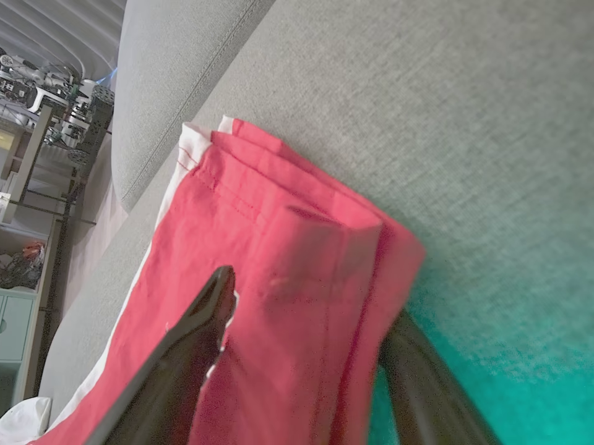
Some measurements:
Please verify whether the lens is less than 20 centimeters from pixel [351, 203].
(1) Yes
(2) No
(1)
Which object, pixel [49, 173] or the shorts @ [277, 259], has more distance to the camera?
(1) pixel [49, 173]
(2) the shorts @ [277, 259]
(1)
Tell me how far it is between the shorts @ [277, 259] and pixel [49, 173].
(1) 38 centimeters
(2) 153 centimeters
(3) 76 centimeters
(4) 305 centimeters
(4)
dist pixel [505, 188] to pixel [189, 72]?
(1) 22 centimeters
(2) 41 centimeters
(2)
I want to know how far pixel [54, 276] is from the camera.
(1) 297 centimeters
(2) 605 centimeters
(3) 424 centimeters
(4) 208 centimeters
(4)
